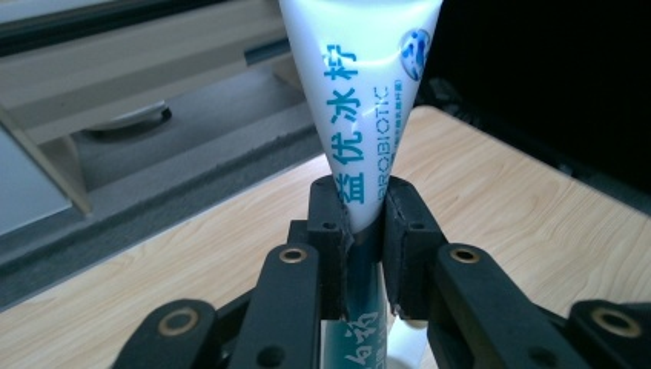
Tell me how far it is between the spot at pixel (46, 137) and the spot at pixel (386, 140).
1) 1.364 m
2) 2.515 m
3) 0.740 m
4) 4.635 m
1
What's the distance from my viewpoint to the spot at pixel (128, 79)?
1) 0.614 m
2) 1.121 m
2
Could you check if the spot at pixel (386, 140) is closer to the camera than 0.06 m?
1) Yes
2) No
2
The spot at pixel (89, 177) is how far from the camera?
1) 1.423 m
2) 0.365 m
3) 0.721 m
1
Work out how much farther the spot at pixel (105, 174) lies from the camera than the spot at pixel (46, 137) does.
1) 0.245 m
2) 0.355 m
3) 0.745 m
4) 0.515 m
2
